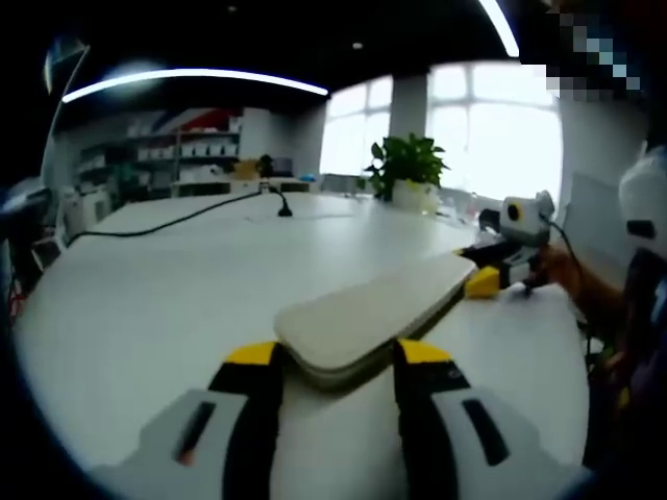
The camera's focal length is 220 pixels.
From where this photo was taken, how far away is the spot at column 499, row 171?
174.8 cm
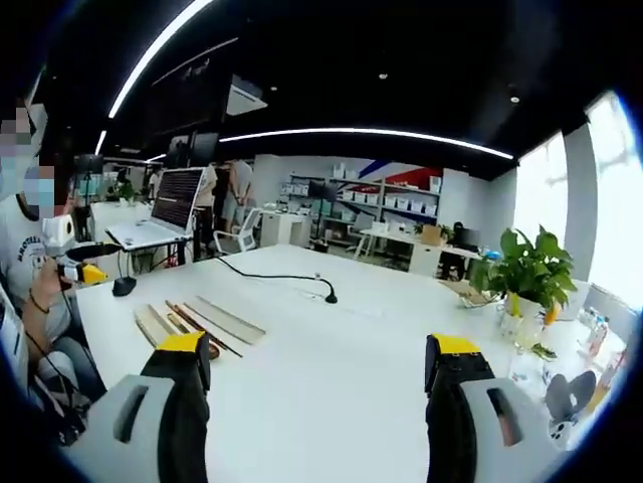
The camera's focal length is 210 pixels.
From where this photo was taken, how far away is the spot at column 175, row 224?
63.6 cm
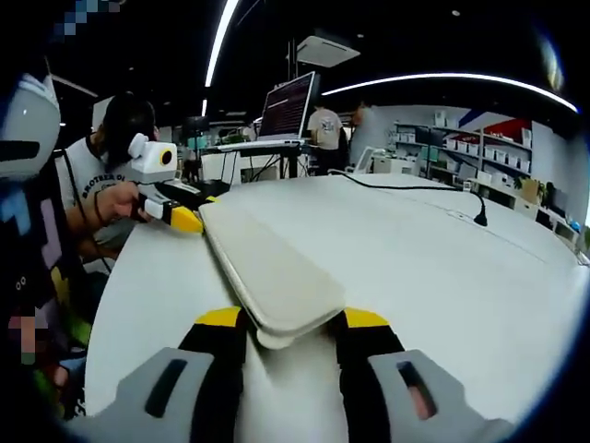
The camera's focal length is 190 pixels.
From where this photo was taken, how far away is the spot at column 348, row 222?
27.1 cm
